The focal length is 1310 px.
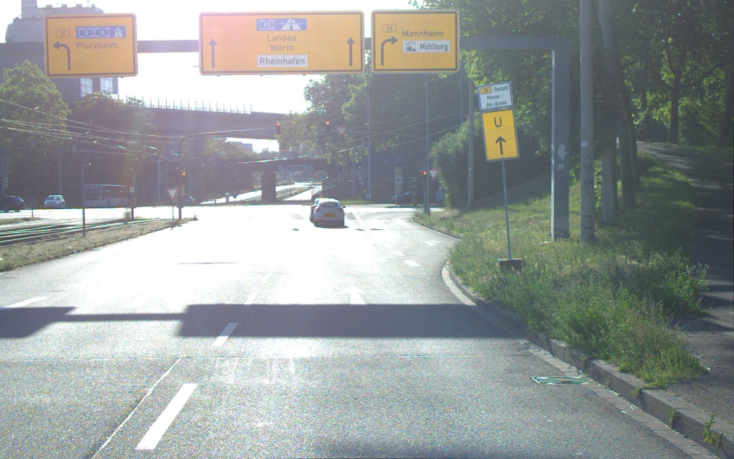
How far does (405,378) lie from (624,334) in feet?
6.87

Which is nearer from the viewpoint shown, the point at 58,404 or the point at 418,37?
the point at 58,404

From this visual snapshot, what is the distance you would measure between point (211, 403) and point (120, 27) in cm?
2700

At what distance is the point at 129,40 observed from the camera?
117ft

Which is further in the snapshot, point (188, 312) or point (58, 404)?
point (188, 312)

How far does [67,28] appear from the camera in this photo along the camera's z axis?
35.6 m

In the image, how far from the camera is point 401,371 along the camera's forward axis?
481 inches

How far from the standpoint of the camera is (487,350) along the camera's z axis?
13.9m

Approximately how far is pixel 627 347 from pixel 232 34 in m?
25.5

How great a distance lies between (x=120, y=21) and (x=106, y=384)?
25.8 metres

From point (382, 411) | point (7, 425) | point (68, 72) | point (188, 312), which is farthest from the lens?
point (68, 72)

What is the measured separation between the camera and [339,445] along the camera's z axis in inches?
331

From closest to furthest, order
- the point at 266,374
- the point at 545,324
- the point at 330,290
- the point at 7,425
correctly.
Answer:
the point at 7,425 → the point at 266,374 → the point at 545,324 → the point at 330,290

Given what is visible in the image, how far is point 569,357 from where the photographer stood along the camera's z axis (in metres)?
13.0

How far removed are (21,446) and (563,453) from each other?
3415 mm

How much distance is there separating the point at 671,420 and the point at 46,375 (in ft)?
18.1

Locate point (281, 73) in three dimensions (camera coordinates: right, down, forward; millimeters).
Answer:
(-2272, -4106, 35816)

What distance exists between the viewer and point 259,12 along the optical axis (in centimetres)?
3566

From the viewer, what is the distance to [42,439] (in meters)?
8.50

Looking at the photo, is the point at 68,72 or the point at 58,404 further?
the point at 68,72

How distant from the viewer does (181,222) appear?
7142 cm

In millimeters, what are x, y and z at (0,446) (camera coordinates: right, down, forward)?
(-2284, 1385, 8225)

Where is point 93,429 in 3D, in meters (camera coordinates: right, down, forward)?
(-1.83, 1.37, 8.84)
